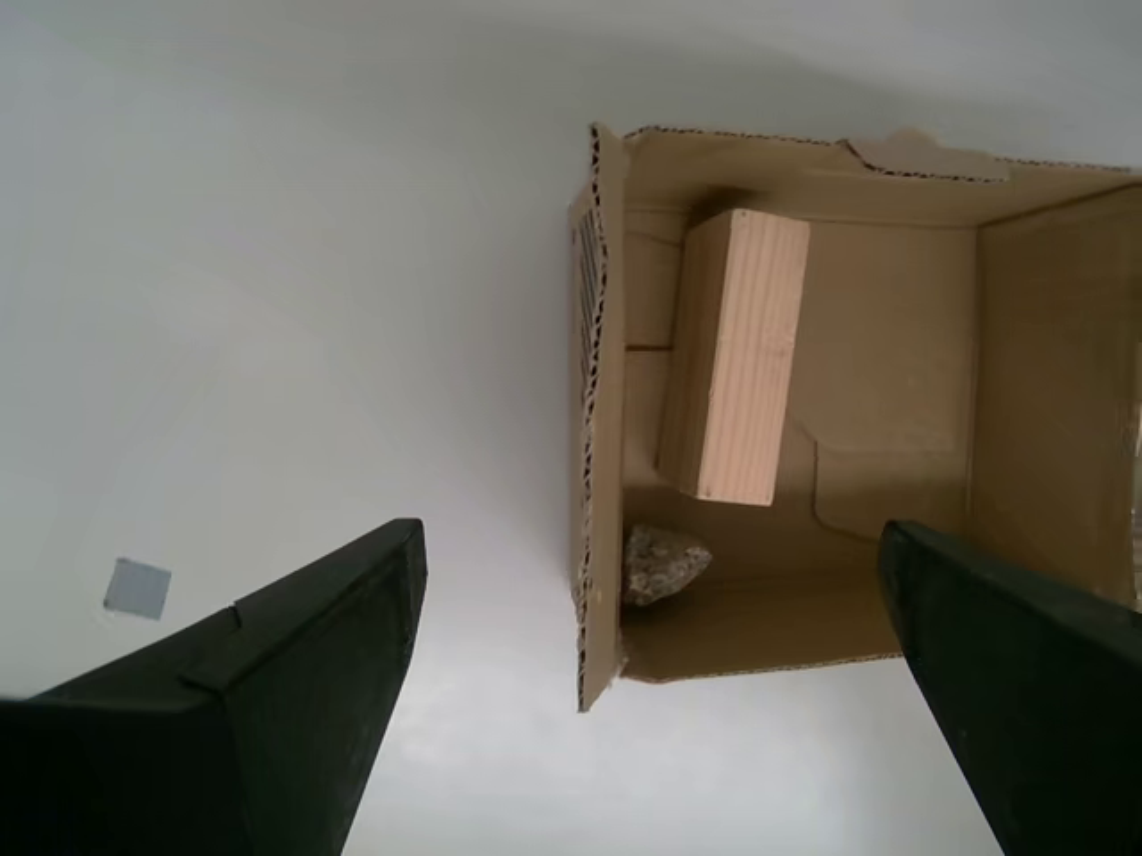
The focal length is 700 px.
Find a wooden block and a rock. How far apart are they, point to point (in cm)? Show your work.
Wooden block: pixel (743, 259), depth ≈ 29.4 cm
Rock: pixel (664, 560), depth ≈ 31.7 cm
Offset in the image plane ≈ 13.4 cm
Depth offset = 31.7 - 29.4 = 2.3 cm
Total distance = √(offset in the image plane² + depth offset²) = √(13.4² + 2.3²) = 13.6 cm
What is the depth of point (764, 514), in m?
0.378
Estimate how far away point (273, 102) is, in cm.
31.7
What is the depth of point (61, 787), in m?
0.042
